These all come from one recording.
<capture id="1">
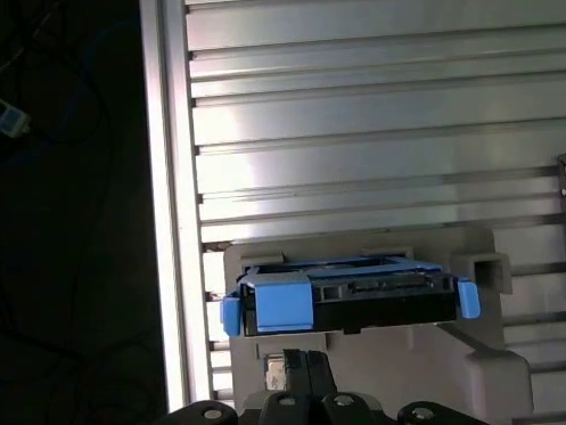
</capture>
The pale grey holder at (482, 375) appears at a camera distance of 22.2 centimeters.
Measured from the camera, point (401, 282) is 21.4 centimeters away.
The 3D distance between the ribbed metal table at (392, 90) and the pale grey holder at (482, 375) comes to 23.4 centimeters.
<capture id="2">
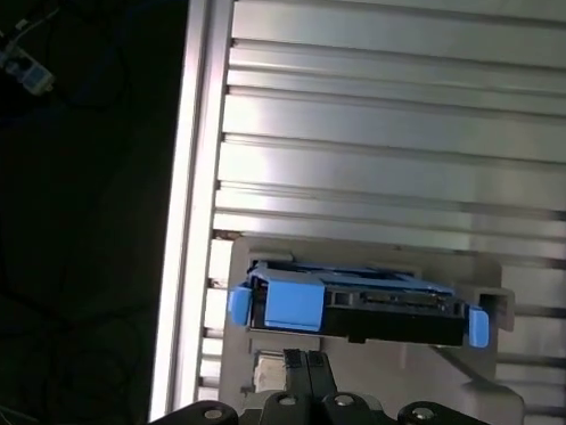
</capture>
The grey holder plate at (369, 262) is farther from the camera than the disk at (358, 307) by 14.8 centimeters.
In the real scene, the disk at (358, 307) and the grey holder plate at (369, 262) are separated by 15.1 centimeters, point to point.
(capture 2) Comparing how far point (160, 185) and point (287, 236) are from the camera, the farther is point (160, 185).
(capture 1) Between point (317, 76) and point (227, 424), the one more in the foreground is point (227, 424).
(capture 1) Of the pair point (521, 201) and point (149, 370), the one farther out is point (149, 370).
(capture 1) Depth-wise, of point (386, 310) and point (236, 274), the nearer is point (386, 310).
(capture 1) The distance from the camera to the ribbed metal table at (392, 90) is 37.1 centimeters.
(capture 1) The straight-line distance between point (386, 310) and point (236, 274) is 17.0 centimeters.
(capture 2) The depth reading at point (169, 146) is 119.4 centimeters.
